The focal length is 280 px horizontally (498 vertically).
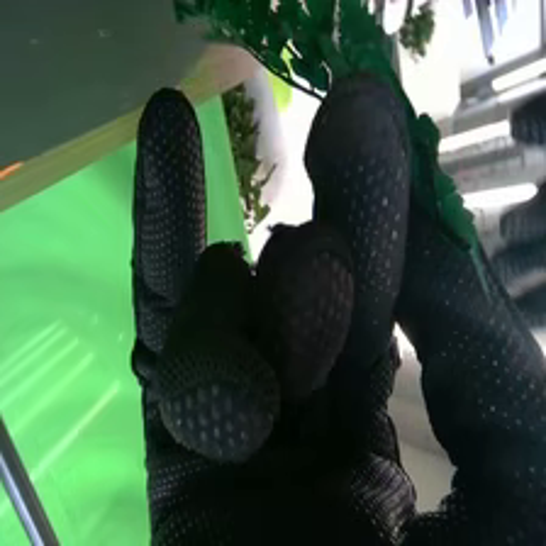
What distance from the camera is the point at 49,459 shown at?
2.989ft

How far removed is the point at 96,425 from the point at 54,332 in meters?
0.236

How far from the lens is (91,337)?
39.57 inches

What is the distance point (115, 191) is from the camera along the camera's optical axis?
107.2 cm

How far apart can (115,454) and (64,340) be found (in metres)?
0.307

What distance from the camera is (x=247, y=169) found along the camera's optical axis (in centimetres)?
255.0

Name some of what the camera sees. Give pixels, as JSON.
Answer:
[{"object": "leafy sprig", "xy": [286, 30]}]

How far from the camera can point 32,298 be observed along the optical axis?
0.888 metres

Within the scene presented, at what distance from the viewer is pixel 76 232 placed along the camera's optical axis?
978 mm

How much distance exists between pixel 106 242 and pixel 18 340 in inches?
12.11

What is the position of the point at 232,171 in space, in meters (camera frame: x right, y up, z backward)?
(-0.221, 0.289, -1.423)

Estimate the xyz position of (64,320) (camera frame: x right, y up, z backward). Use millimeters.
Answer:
(-734, -96, -949)

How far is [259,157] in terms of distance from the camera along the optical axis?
253.9 centimetres

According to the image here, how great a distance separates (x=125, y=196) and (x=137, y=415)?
0.503 metres

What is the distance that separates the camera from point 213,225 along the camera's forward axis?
1369 millimetres
